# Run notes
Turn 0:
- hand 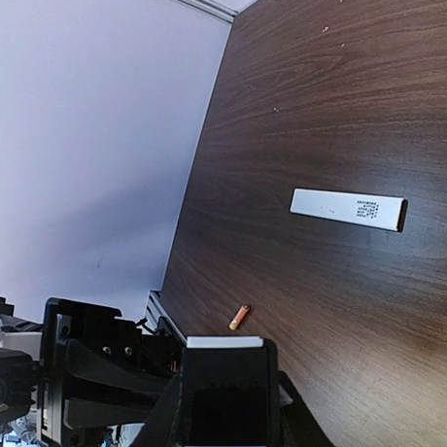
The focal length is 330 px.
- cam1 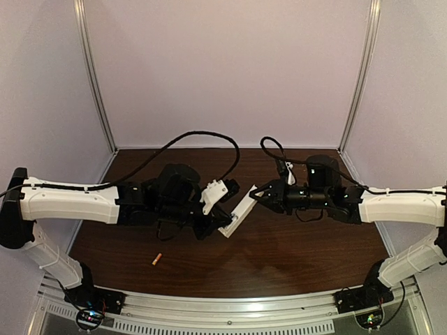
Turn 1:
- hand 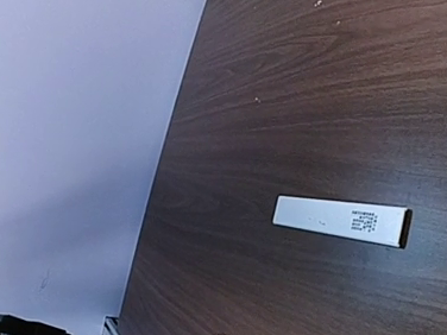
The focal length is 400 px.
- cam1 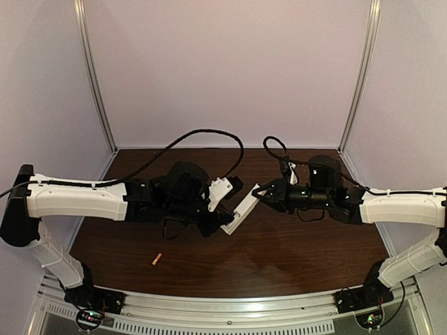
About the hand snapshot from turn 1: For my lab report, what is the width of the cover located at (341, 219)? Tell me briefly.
Looks like 0.029 m.
